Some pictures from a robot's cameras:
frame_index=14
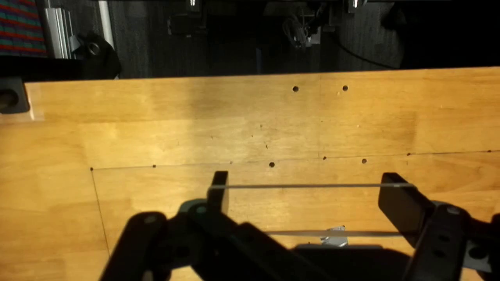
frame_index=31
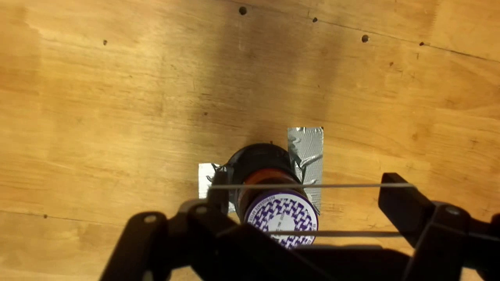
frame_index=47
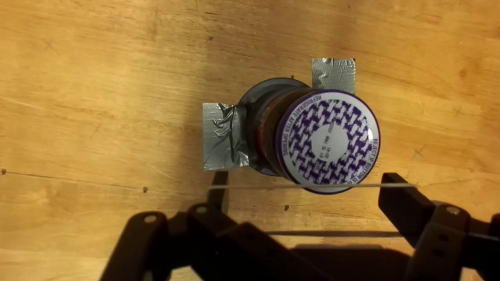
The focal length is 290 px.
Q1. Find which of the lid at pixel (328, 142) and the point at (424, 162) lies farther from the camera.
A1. the point at (424, 162)

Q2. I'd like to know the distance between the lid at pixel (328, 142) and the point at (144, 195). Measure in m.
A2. approximately 0.214 m

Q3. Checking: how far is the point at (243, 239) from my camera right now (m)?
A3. approximately 0.088 m

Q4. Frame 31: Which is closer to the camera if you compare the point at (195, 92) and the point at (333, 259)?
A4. the point at (333, 259)

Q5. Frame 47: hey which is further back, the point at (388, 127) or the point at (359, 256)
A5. the point at (388, 127)

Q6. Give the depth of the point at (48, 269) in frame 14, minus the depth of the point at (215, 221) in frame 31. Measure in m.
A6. 0.420 m

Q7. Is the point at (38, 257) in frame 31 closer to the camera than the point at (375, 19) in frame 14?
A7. yes

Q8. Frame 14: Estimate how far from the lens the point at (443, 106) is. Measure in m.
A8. approximately 0.475 m

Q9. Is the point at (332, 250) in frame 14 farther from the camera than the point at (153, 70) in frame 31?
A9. no

